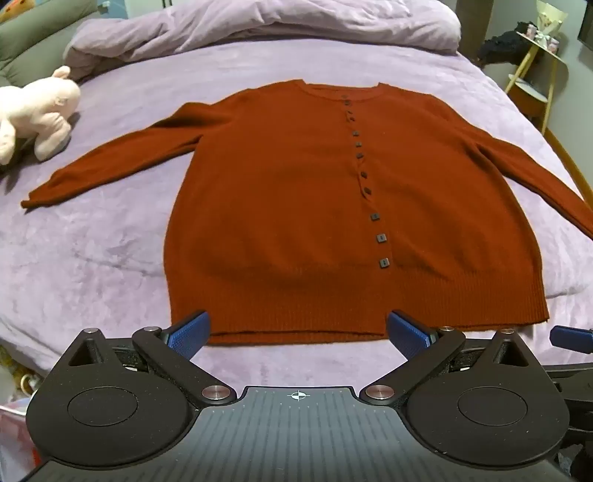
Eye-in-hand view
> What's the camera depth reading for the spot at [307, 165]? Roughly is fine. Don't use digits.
three hundred sixty millimetres
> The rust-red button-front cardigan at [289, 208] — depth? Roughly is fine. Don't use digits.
three hundred twenty millimetres
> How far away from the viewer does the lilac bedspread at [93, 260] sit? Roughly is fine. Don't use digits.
two hundred ninety-three millimetres
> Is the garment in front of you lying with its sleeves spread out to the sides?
Yes, it is.
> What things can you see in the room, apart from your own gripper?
I can see a rust-red cardigan, a bed with a pale purple cover, a bunched duvet, a pale plush toy and a small side table with things on it.
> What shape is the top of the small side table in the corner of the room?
It looks rounded.
